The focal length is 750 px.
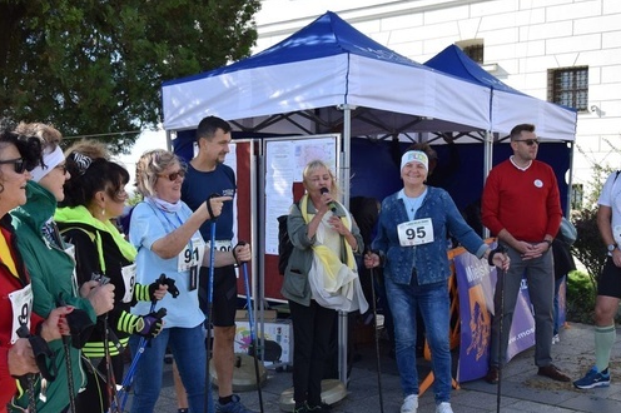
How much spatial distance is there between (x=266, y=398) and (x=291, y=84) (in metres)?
2.37

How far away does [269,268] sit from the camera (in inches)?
253

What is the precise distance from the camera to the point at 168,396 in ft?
18.4

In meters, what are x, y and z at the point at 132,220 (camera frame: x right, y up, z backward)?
(-0.92, -0.08, -3.88)

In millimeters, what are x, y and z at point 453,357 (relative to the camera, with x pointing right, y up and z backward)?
(1252, -1318, -6504)

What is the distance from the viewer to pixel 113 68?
908 cm

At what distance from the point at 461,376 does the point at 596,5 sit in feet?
48.2

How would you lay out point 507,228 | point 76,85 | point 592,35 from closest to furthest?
point 507,228 < point 76,85 < point 592,35

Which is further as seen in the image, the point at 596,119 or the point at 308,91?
the point at 596,119

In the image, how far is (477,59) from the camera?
2035 cm

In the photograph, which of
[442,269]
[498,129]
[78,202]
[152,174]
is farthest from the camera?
[498,129]

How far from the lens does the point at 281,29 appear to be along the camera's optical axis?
2439cm

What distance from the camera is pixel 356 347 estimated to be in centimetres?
703

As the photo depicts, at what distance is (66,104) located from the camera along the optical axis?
904 centimetres

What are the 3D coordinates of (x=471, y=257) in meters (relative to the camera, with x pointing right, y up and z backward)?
(1.32, -0.42, -6.12)

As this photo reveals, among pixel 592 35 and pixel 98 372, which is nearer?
pixel 98 372

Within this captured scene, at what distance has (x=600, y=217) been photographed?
5.72 meters

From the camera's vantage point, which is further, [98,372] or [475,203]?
[475,203]

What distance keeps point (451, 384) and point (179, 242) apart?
8.64 feet

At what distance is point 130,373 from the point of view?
11.3 feet

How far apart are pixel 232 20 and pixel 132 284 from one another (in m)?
7.80

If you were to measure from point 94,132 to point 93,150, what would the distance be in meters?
6.34

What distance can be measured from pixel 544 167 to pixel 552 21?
45.6 ft
